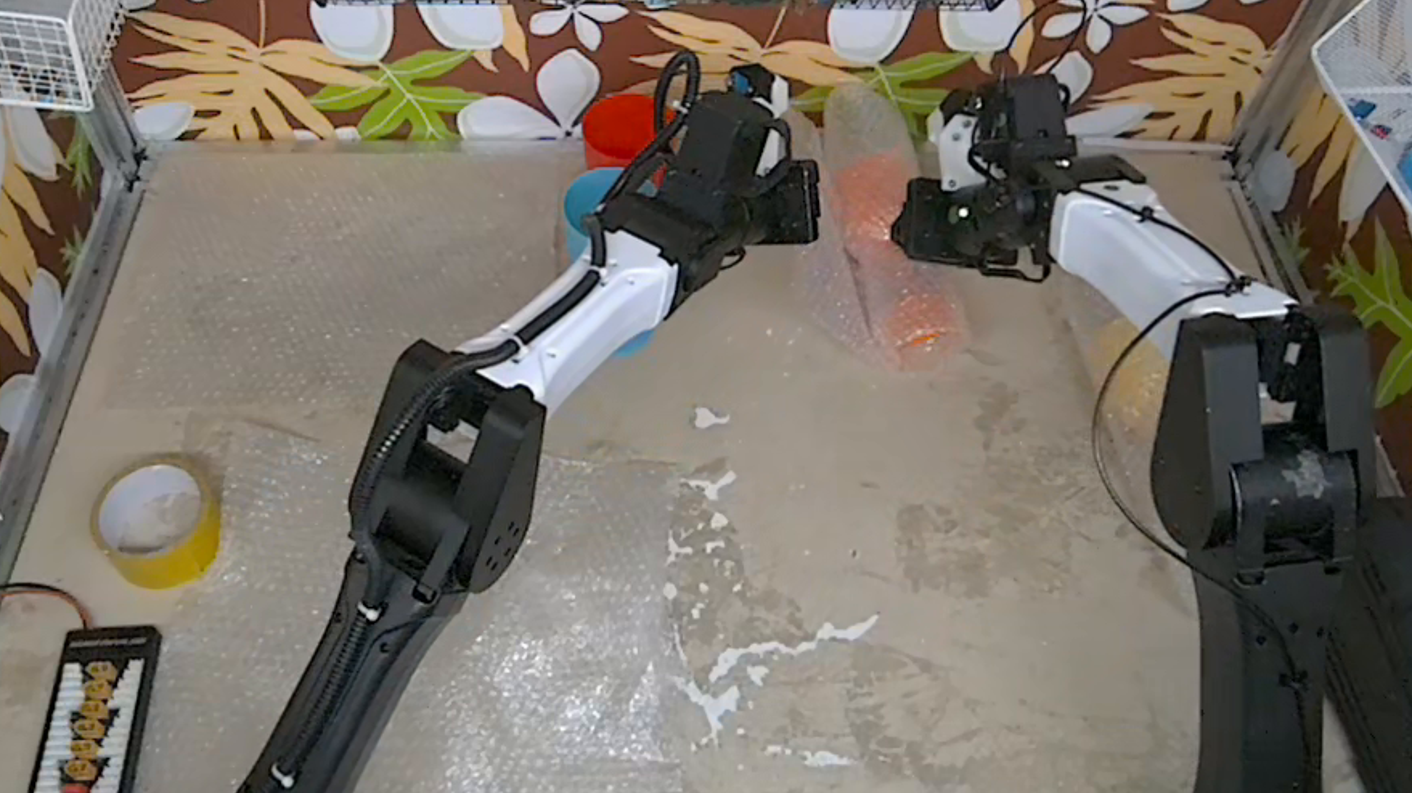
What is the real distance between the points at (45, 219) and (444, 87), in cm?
40.3
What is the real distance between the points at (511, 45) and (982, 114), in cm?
48.8
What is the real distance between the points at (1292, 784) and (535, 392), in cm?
46.7
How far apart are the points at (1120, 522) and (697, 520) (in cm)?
34.9
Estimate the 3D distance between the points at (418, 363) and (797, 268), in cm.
42.3
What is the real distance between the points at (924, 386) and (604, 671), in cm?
38.6
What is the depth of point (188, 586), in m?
0.930
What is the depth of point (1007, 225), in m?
0.825
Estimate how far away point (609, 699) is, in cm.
85.8
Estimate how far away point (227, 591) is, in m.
0.917
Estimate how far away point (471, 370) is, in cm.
67.6
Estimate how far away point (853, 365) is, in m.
1.049
